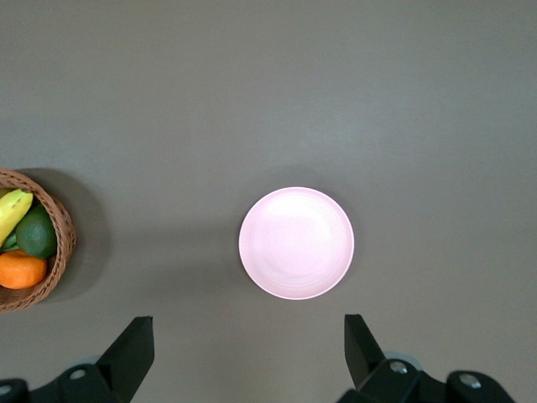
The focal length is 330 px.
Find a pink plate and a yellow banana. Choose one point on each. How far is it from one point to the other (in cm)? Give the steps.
Pink plate: at (297, 237), depth ≈ 57.8 cm
Yellow banana: at (15, 203), depth ≈ 50.8 cm
Gap across the image ≈ 45.4 cm
Depth gap = 57.8 - 50.8 = 7.0 cm
Distance = √(gap across the image² + depth gap²) = √(45.4² + 7.0²) = 45.9 cm
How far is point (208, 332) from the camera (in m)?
0.606
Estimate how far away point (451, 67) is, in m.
0.547
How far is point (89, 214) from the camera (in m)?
0.591
